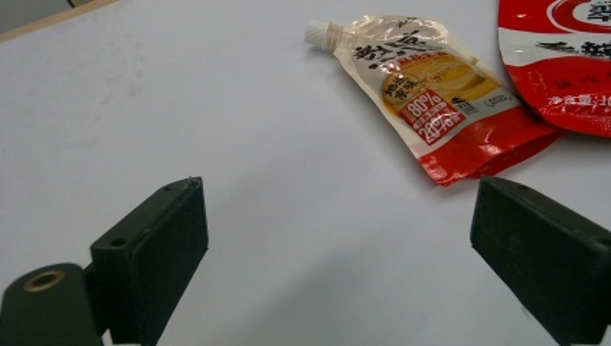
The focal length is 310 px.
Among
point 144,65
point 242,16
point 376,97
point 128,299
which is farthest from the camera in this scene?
point 242,16

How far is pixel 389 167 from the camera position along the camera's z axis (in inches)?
6.96

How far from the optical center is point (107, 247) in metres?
0.060

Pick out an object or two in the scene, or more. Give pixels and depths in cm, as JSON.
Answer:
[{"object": "spouted pouch", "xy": [424, 90], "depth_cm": 18.3}, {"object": "red bag", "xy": [562, 65], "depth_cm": 18.0}]

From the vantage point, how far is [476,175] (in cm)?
16.1

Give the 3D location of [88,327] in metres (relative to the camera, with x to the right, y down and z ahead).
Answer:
(-0.034, 0.024, 0.048)

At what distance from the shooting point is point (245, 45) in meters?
0.268

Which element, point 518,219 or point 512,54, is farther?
point 512,54

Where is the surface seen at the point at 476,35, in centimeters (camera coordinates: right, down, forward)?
(13.0, -10.5, 23.7)

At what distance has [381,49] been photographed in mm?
225

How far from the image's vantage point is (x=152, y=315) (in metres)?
0.067

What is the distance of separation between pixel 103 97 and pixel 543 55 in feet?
1.045

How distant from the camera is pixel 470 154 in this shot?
0.158 metres

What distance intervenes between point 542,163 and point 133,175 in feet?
0.780

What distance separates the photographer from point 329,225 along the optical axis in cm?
16.1

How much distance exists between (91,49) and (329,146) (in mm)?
261

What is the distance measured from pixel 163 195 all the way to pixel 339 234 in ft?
0.312
